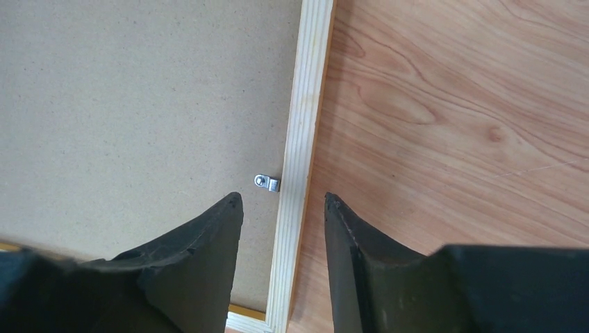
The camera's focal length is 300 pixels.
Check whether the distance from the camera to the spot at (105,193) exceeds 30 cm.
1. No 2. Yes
1. No
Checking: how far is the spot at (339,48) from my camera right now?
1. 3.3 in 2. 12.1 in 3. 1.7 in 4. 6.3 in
4. 6.3 in
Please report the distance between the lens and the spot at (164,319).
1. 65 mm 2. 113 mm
1. 65 mm
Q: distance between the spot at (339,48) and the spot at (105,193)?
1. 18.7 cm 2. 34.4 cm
1. 18.7 cm
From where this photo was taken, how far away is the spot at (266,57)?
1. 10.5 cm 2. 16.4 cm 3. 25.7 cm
2. 16.4 cm
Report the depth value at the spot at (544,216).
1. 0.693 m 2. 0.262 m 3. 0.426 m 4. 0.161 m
4. 0.161 m
